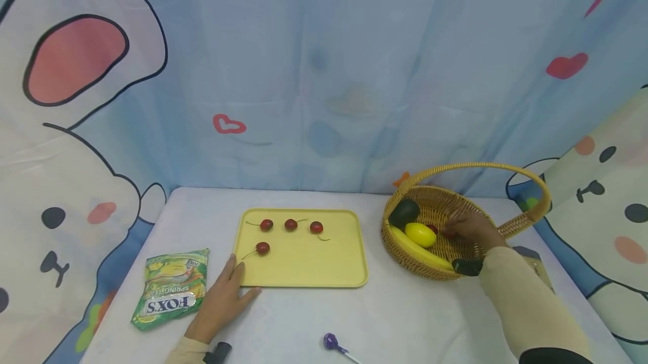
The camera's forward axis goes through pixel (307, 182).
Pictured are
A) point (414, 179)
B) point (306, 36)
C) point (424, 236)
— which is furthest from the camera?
point (424, 236)

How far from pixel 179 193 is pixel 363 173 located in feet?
1.714

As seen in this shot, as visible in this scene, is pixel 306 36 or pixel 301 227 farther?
pixel 301 227

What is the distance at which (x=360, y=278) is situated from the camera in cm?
55.6

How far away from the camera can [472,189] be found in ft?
2.371

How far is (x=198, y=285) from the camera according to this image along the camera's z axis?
522 mm

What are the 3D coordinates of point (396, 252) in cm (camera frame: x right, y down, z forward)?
(20.0, 17.5, 55.8)

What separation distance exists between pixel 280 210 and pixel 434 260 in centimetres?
38.6

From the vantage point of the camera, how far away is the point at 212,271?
558mm

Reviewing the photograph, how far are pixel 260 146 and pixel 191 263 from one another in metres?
0.333

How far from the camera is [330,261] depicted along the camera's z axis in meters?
0.578

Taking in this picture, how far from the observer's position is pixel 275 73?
480 mm

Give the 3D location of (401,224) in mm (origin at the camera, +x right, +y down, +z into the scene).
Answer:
(234, 117, 619)

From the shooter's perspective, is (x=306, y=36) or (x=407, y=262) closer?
(x=306, y=36)

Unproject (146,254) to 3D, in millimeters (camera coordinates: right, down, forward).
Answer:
(-376, 189, 582)

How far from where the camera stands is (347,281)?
550 millimetres

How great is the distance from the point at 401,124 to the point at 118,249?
685mm

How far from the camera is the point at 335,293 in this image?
1.753 feet

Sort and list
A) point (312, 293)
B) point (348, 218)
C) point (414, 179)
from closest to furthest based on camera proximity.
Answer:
point (414, 179)
point (312, 293)
point (348, 218)

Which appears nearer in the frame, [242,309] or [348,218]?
[242,309]

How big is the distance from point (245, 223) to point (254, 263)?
0.398 feet

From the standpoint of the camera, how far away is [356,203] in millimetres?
715

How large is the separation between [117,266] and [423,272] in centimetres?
66.5
